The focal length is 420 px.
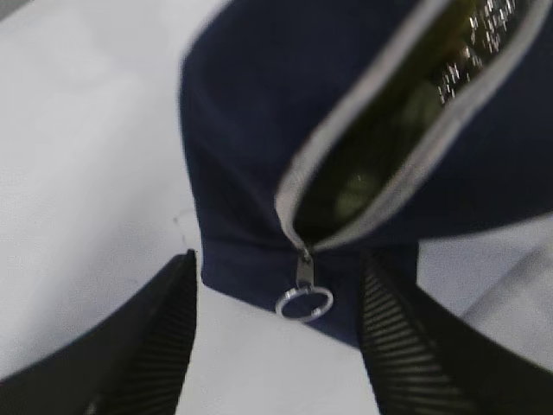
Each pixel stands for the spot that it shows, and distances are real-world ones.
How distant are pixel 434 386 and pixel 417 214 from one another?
8.1cm

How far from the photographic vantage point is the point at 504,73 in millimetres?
144

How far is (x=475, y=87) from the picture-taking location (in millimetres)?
140

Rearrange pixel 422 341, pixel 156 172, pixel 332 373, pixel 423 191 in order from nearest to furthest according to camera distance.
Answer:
1. pixel 422 341
2. pixel 423 191
3. pixel 332 373
4. pixel 156 172

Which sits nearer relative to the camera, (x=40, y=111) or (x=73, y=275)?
(x=73, y=275)

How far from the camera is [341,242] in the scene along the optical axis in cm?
17.3

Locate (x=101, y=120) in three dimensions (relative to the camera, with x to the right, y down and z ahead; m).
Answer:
(-0.176, -0.071, 0.424)

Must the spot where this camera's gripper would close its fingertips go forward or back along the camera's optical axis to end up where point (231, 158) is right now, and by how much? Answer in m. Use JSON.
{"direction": "forward", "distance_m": 0.030}

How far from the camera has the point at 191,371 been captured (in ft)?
0.885

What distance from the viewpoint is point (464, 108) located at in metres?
0.133

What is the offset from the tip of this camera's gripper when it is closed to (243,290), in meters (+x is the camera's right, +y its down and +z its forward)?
(-0.018, 0.029, 0.112)

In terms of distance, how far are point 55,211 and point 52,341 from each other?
0.116 m

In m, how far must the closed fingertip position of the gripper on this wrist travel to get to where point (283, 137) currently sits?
0.050

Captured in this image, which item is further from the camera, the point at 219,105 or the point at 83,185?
the point at 83,185

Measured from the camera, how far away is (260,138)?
0.477 feet

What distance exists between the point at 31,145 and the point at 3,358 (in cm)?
20.9

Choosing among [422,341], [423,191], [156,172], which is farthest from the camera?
[156,172]

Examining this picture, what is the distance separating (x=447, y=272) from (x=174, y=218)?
0.205 m

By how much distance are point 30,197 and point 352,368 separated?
0.310 metres

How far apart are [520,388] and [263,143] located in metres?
0.104

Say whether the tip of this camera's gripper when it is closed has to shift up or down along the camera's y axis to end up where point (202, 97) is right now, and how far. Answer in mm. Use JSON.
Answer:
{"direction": "up", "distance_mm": 57}

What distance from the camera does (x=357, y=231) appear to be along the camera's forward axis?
0.525 feet

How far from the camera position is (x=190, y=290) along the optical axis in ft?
0.363

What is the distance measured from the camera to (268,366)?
0.870ft

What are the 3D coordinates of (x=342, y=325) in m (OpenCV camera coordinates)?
(0.036, 0.075, 0.238)

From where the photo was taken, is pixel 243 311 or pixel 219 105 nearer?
pixel 219 105

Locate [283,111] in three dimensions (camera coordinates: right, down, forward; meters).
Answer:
(0.002, -0.027, 0.143)
